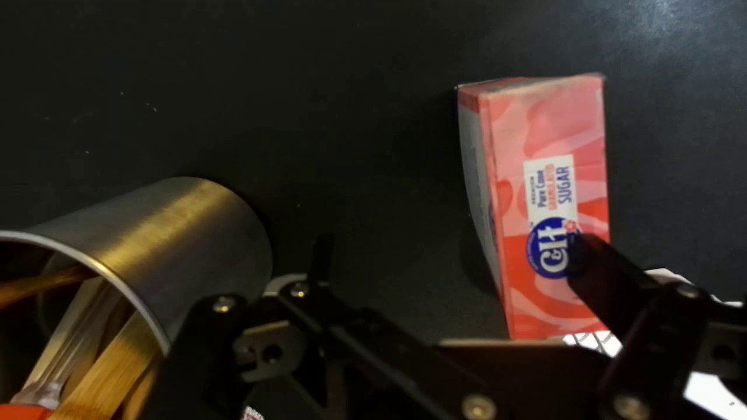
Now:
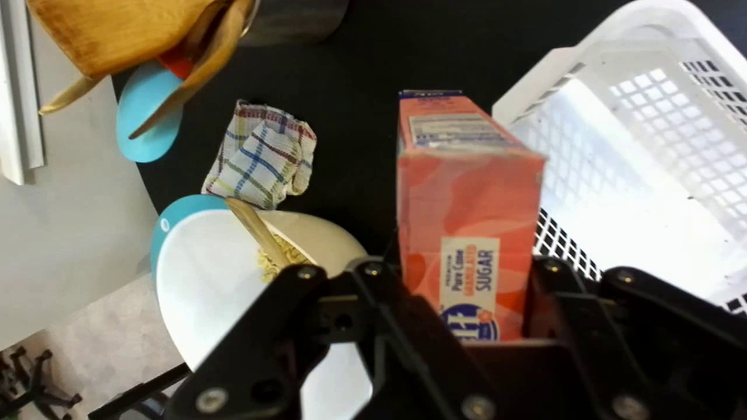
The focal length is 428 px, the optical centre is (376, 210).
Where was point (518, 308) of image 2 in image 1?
moved
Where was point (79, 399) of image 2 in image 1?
out of view
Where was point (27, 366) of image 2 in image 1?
out of view
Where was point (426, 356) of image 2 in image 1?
on the gripper
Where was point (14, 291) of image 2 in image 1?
out of view
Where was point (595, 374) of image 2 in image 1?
on the gripper
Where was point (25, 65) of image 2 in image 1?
out of view
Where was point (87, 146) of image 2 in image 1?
out of view
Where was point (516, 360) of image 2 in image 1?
on the gripper
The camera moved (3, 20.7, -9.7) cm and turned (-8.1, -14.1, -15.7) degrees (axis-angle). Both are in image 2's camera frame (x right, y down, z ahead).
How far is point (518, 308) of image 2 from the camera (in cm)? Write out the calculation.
Same point in image 1: it moved, so can't triangulate
Depth by eye ≈ 13.7 cm
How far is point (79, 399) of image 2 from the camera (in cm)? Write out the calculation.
Same point in image 1: out of view, so can't triangulate
Depth by eye ≈ 285.1 cm
